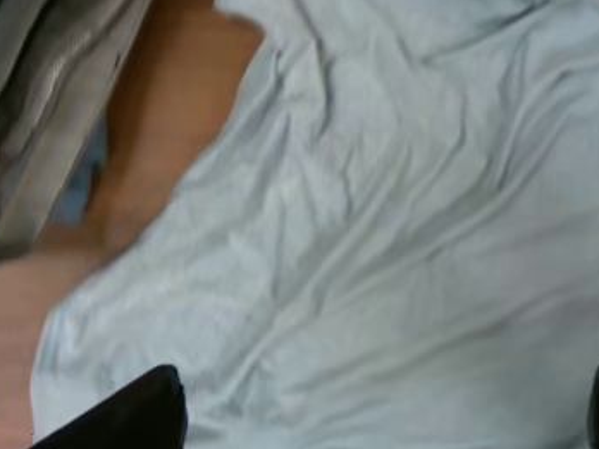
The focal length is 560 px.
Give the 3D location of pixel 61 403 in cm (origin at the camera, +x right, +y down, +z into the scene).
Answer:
(-14.8, 11.3, 38.8)

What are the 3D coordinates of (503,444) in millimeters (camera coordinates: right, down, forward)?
(156, 169, 416)

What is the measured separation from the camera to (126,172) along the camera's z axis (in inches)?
15.05

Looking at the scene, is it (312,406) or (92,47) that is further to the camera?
(312,406)

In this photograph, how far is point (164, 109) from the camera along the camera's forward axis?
0.382 meters

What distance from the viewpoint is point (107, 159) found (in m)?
0.380

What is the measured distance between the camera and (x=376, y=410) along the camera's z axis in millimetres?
405

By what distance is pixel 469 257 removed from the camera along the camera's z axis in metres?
0.404

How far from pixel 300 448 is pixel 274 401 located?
0.039m

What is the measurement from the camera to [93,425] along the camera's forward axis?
77 millimetres

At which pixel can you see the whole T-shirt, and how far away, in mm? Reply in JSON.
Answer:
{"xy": [494, 212], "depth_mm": 404}

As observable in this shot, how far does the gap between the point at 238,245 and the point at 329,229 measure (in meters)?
0.063

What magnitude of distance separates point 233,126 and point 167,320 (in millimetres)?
136

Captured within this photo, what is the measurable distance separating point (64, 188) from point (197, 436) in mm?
185

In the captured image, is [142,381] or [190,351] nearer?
[142,381]

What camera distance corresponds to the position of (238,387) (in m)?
0.396

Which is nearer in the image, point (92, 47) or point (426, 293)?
point (92, 47)

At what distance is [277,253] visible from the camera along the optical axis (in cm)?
39.3
